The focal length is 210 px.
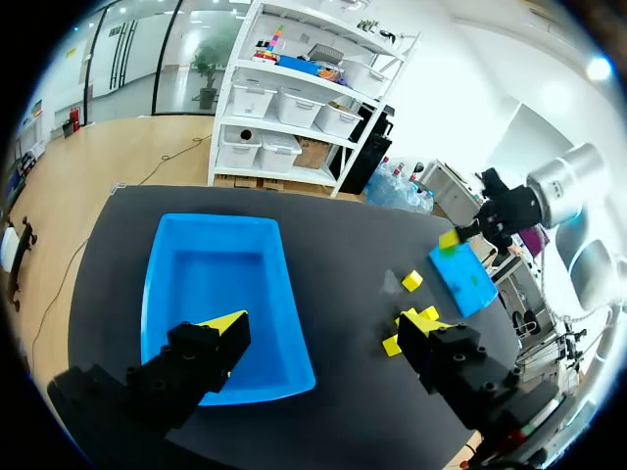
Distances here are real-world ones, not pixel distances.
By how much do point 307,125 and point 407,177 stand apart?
1.179 meters

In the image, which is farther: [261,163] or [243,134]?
[261,163]

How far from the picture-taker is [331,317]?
304 mm

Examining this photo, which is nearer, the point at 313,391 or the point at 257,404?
the point at 257,404

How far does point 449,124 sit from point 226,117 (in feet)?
8.732

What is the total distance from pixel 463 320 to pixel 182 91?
129.84 inches

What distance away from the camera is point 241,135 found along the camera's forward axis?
121.1 centimetres

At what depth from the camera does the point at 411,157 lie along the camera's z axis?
2.401 meters

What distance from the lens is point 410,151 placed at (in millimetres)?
2323

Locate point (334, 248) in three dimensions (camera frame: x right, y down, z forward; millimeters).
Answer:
(23, 17, 410)

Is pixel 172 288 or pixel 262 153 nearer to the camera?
pixel 172 288

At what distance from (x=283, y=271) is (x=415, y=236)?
477 millimetres

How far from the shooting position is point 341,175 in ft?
5.831

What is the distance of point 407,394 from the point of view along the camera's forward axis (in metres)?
0.248

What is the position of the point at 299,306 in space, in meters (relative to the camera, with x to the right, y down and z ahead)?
(-0.035, 0.100, 0.295)

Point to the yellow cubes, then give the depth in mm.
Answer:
(411, 280), 400 mm

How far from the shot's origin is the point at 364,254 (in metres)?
0.436

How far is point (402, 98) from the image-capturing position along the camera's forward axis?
175.5 centimetres
